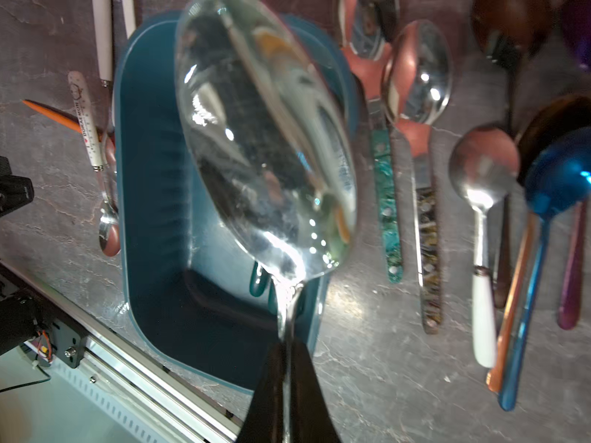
Is the spot at (248, 337) in excess of 0.1 m from the lens? Answer: Yes.
am i right that the spot at (432, 164) is further from camera than the spot at (358, 347) Answer: No.
Say the depth of the spot at (570, 375). Roughly is fine. Tell me briefly. Answer: Relative to the camera, the spot at (570, 375) sits at a depth of 0.20 m.
